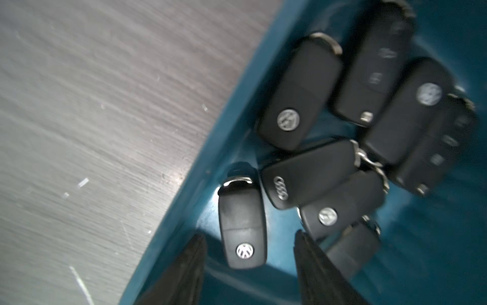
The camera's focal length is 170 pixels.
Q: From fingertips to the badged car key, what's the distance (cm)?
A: It's 2.0 centimeters.
